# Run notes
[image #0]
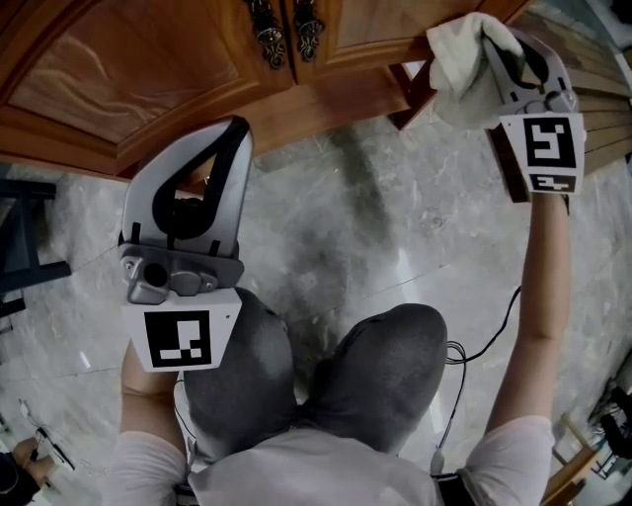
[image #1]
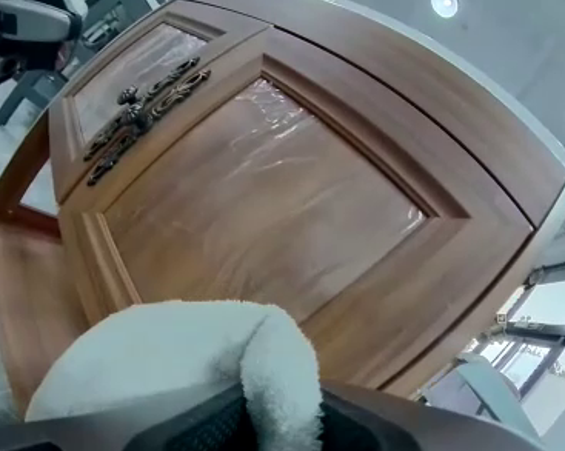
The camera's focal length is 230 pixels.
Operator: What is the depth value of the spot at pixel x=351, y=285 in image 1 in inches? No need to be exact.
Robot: 4
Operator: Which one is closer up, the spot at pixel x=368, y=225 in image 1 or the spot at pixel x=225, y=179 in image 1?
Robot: spot at pixel x=368, y=225 in image 1
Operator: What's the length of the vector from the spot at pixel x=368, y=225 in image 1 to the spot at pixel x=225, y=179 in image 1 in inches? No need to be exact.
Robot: 4
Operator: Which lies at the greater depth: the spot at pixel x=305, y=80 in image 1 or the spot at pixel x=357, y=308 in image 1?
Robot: spot at pixel x=305, y=80 in image 1
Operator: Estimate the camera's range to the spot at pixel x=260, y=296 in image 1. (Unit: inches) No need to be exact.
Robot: 5
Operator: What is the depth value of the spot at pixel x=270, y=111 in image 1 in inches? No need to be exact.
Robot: 7
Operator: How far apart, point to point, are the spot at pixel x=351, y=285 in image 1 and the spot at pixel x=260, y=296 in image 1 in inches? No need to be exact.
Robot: 2
